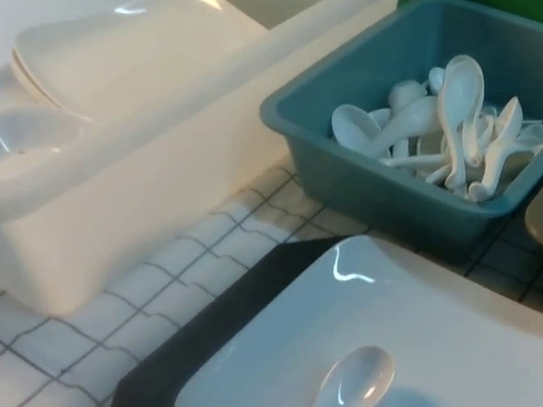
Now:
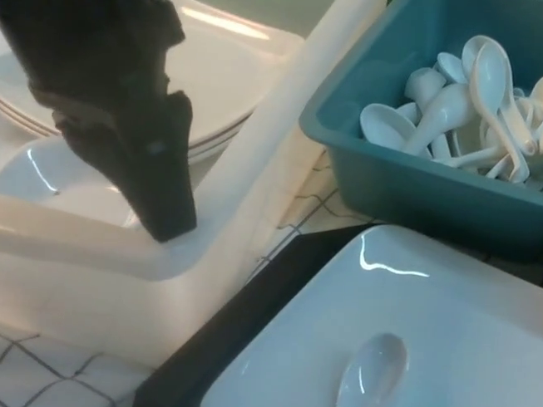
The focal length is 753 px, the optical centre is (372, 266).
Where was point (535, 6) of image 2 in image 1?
[519, 30]
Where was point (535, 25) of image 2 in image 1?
[519, 48]
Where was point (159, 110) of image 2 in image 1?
moved
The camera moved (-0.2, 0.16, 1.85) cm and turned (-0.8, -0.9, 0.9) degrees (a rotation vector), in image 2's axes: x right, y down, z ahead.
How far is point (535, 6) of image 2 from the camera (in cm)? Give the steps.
In image 1: (519, 30)
Lens distortion: small
Corrected for the turn = (519, 30) rotated by (0.8, 0.9, -0.9) degrees = (528, 15)
Disparity in y = 15 − 6 = 9 px, too small to triangulate
Estimated depth ≈ 70.9 cm
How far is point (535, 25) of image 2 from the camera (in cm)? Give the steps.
In image 1: (519, 48)
Lens distortion: small
Corrected for the turn = (519, 48) rotated by (0.8, 0.9, -0.9) degrees = (528, 33)
Disparity in y = 33 − 25 = 8 px, too small to triangulate
Estimated depth ≈ 71.9 cm
